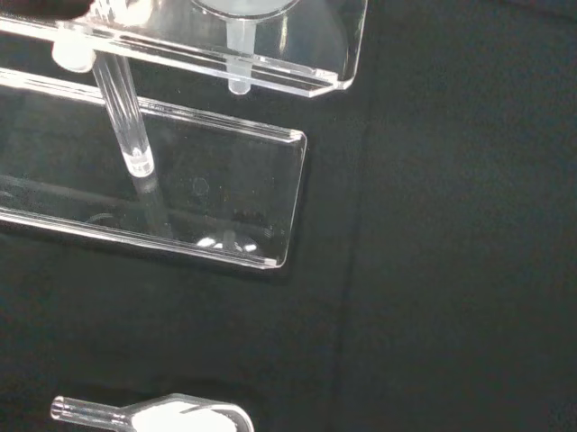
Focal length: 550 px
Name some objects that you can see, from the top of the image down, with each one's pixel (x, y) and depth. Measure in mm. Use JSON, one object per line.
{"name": "clear glass test tube", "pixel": [112, 73], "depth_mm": 243}
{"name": "clear acrylic rack", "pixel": [105, 161], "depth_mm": 348}

